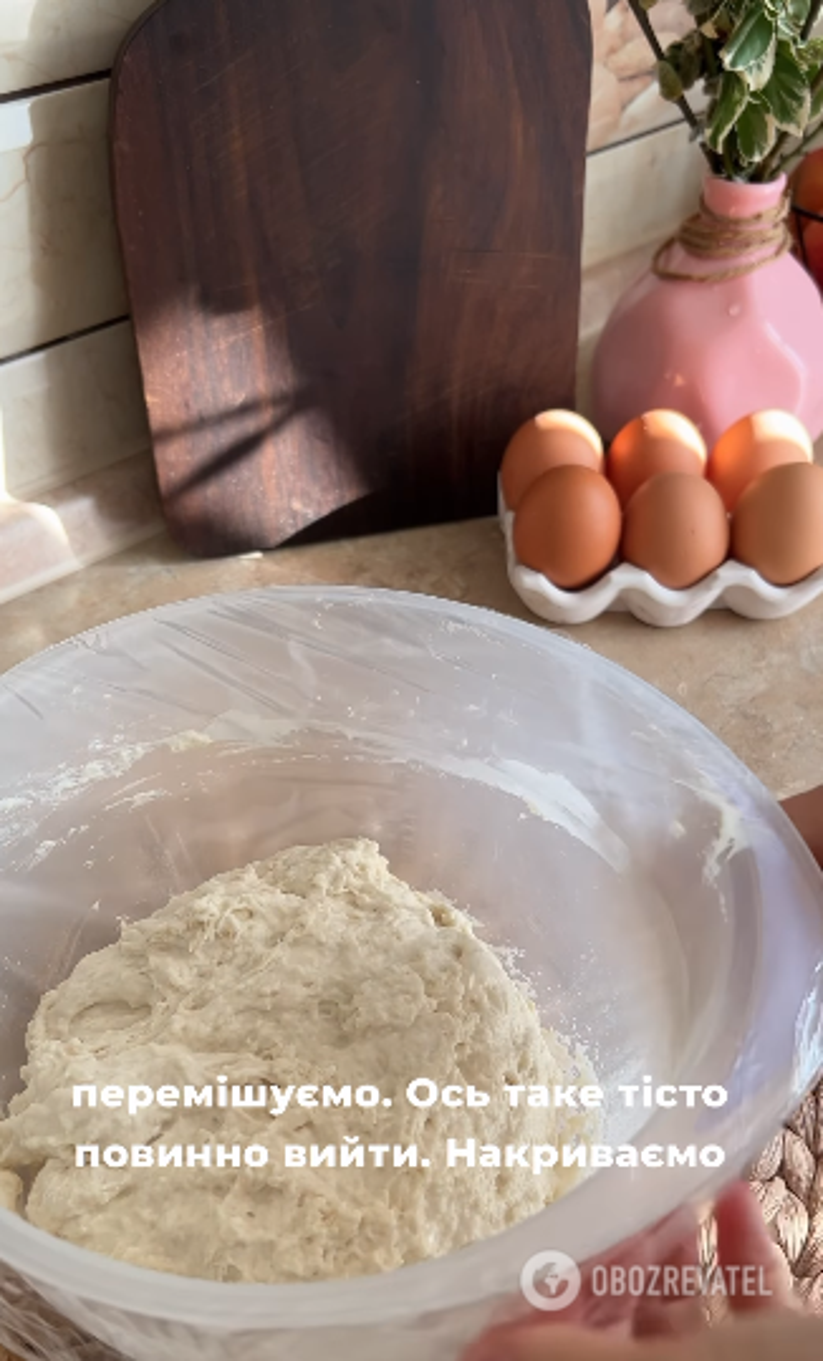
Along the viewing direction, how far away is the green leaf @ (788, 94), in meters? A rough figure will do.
0.83
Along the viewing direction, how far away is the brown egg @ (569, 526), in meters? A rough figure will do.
0.85
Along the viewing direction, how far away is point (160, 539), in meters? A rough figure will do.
0.91
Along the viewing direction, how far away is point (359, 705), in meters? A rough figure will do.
0.77
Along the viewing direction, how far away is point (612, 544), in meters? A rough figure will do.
0.85
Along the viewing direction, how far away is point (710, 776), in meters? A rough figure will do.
0.70
